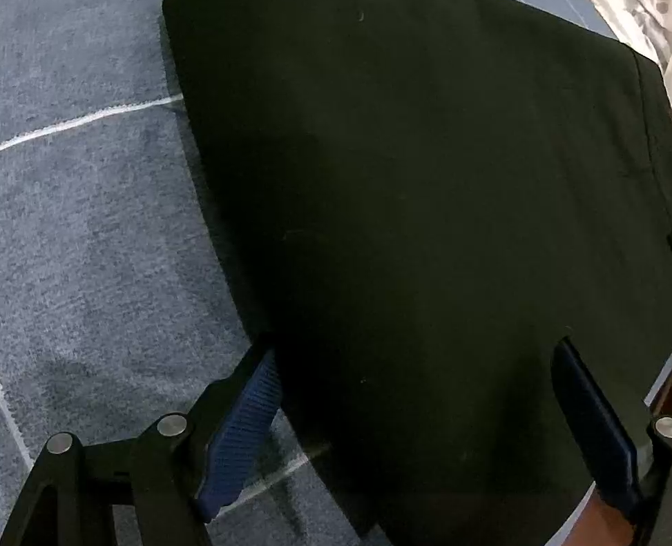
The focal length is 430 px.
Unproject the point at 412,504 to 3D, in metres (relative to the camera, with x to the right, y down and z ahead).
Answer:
(0.018, 0.064, 0.103)

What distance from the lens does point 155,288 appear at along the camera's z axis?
4.58 inches

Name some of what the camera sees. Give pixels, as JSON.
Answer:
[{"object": "grey checked bedspread", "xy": [25, 188]}, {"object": "black pants", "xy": [433, 201]}]

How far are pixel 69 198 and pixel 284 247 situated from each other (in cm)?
7.1

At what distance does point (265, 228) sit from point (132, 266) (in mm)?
43

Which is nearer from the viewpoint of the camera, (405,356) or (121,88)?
(405,356)

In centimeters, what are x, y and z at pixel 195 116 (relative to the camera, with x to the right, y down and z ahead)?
(-4.7, -4.8, 12.5)

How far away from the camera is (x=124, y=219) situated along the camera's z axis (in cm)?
11.7

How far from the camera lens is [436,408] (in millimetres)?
105

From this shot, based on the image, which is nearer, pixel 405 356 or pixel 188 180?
pixel 405 356

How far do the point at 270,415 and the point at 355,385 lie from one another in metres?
0.023

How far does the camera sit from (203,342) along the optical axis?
11.8 centimetres

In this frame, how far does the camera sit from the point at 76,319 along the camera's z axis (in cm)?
10.4

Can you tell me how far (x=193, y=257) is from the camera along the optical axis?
0.124 metres

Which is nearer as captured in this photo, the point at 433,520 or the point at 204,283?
the point at 433,520

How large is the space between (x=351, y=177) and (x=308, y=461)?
0.274 ft

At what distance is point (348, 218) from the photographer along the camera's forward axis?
107 mm

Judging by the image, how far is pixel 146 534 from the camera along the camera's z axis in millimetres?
55
